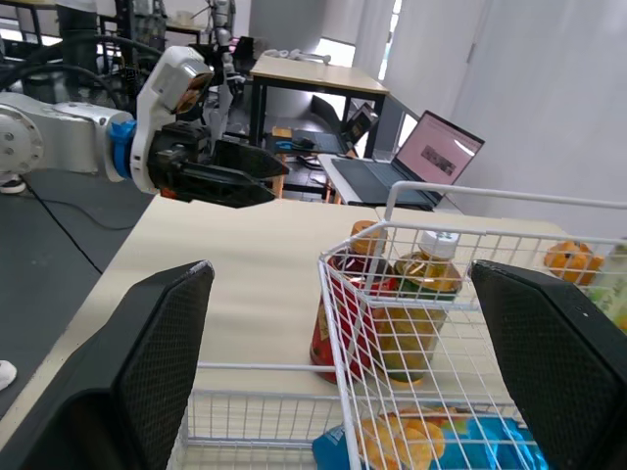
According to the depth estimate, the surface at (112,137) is 31 cm from the camera.
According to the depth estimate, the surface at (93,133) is 30 cm from the camera.
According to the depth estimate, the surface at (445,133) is 110 cm from the camera.
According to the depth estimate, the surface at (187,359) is 8 cm from the camera.
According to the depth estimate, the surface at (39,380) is 32 cm from the camera.
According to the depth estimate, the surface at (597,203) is 22 cm from the camera.
